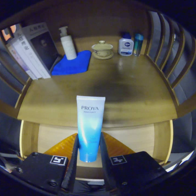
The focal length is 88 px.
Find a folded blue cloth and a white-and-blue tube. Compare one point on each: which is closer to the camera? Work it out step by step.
Folded blue cloth: pixel (73, 65), depth ≈ 29.6 cm
White-and-blue tube: pixel (89, 127), depth ≈ 11.6 cm
Depths: 11.6 < 29.6
Answer: white-and-blue tube
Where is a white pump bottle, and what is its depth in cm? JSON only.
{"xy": [68, 45], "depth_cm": 26.5}
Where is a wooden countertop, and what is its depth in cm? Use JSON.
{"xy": [131, 89], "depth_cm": 22.6}
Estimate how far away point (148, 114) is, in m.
0.18
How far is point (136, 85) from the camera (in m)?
0.23
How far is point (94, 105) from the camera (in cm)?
11.4
